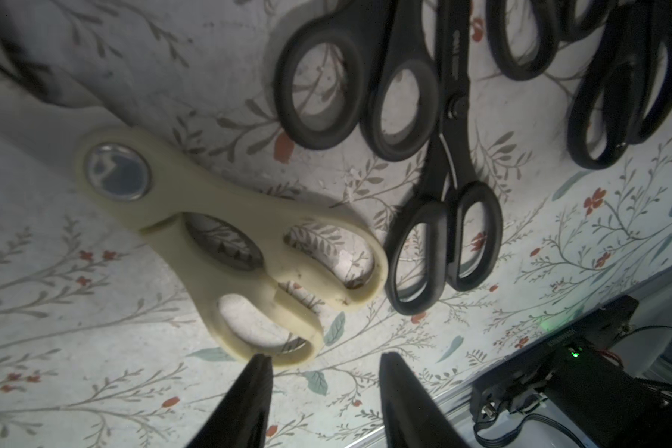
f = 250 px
Q: Tell me how to nudge the arm so it's aiming right at the large black scissors at (558, 22). Answer in metres. Round it. Reply in plain English.
A: Approximately 0.10 m to the right and 0.11 m up.
Q: Is the separation between the black-handled scissors at (373, 30) and the tool tip below 0.055 m?
A: No.
Q: In the direction the gripper is pointing, how far off is the large black scissors at (558, 22)? Answer in metres. Round it. Reply in plain English.
A: 0.06 m.
